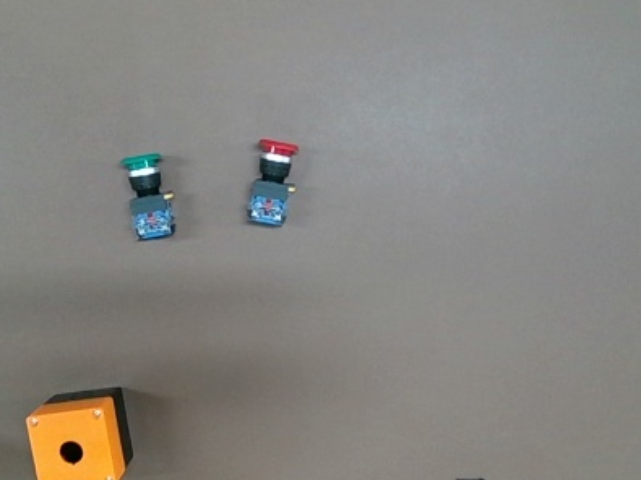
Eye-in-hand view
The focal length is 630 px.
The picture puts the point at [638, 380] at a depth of 0.64 m.
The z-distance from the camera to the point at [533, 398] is 0.64 m.
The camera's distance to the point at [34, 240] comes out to 0.61 m.
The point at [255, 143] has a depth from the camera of 0.61 m.
